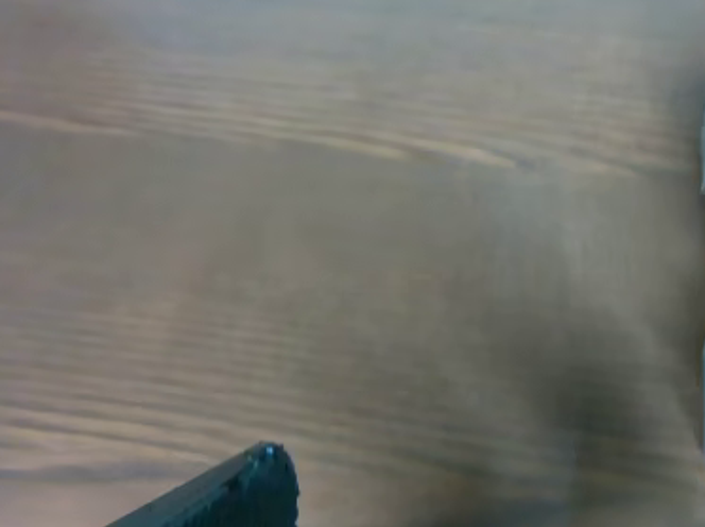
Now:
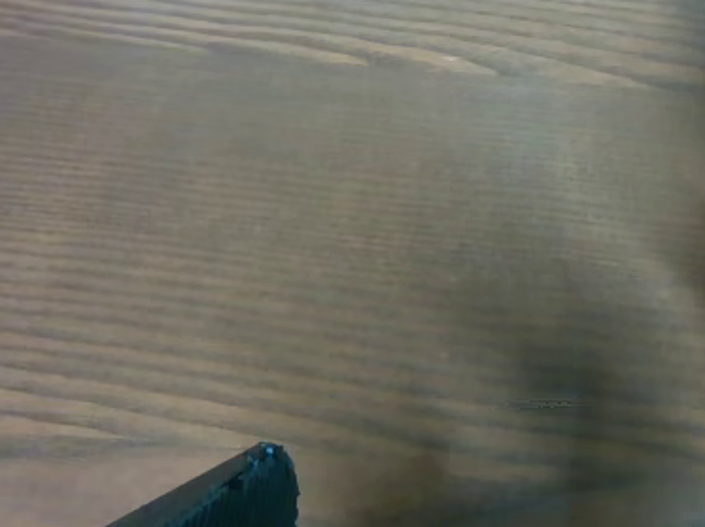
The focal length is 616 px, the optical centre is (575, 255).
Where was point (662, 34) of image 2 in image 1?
[653, 129]
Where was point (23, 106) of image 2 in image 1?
[139, 195]
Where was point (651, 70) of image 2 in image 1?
[642, 161]
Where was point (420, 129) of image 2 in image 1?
[453, 213]
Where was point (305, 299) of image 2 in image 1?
[365, 355]
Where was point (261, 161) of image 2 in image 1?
[327, 241]
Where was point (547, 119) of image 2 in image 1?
[556, 205]
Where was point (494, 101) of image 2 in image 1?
[513, 188]
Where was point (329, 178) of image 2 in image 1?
[382, 255]
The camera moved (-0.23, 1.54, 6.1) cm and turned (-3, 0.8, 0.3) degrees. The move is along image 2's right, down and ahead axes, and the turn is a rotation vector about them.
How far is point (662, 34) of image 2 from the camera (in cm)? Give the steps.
In image 1: (653, 129)
Lens distortion: small
Without the rotation = (653, 129) rotated by (3, -0.8, -0.3) degrees = (644, 95)
Shift in y = 95 − 34 = 61 px
Pixels from centre = 95 − 255 = -160 px
Depth = (focal length × move down − pixels from centre × move ahead) / shift = (616 × 1.54 − (-160) × 6.1) / 61 = (948.64 − (-976)) / 61 = 1924.64 / 61 = 31.6 cm
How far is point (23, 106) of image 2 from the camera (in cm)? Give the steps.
In image 1: (139, 195)
Lens distortion: too large to triangulate
Depth by eye ≈ 26.0 cm
